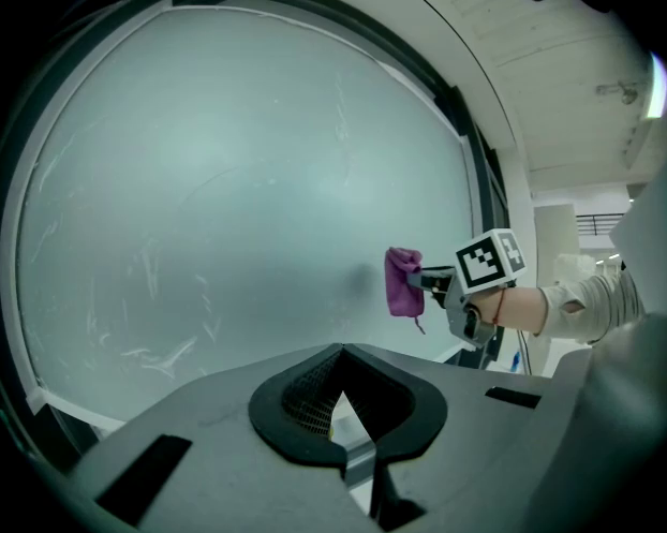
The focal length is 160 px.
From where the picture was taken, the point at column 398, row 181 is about 39.2 cm away.
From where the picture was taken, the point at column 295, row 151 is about 26.4 cm away.
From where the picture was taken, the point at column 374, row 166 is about 35.2 cm away.
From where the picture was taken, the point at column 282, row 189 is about 25.9 cm away.
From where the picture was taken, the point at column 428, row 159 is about 47.5 cm away.
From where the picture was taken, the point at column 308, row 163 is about 27.7 cm away.
